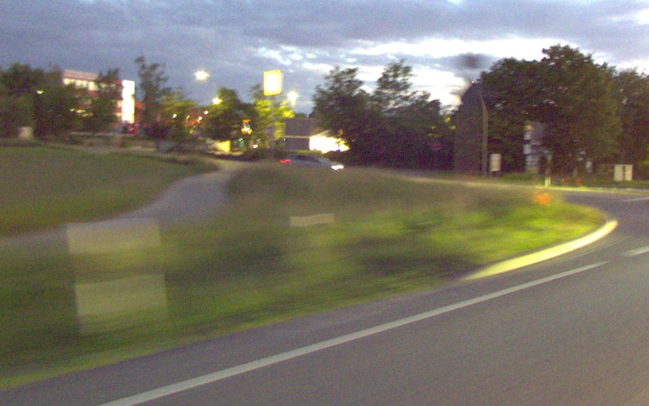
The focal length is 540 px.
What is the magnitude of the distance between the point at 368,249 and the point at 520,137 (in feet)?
162

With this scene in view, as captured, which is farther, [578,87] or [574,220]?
[578,87]

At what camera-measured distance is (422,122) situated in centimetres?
6541

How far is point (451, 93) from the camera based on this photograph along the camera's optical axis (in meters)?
9.52

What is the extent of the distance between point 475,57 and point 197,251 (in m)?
5.58

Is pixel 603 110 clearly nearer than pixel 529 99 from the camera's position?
No

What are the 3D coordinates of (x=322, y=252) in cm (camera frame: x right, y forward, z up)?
(-4, 869, -76)

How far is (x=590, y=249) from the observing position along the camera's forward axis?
9.97m

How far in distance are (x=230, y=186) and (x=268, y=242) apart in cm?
1775

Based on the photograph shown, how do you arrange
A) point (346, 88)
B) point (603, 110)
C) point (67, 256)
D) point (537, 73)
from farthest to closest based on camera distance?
point (346, 88) → point (603, 110) → point (537, 73) → point (67, 256)

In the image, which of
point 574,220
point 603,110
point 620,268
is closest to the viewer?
point 620,268

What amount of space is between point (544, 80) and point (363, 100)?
62.7 ft

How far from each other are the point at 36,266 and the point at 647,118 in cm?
8199

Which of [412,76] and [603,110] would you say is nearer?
[603,110]

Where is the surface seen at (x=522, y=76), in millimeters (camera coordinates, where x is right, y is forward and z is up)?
(18429, 49353, 11293)

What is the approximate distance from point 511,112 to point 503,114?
72cm

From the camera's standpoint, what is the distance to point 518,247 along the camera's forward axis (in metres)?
8.83

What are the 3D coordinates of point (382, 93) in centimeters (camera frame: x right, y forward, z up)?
(708, 6427, 1271)

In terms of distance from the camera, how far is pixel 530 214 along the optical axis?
44.1 ft

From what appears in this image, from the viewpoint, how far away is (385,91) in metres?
65.8

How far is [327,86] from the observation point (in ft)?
210

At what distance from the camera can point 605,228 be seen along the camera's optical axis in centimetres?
1247

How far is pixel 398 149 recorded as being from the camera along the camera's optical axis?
214 feet
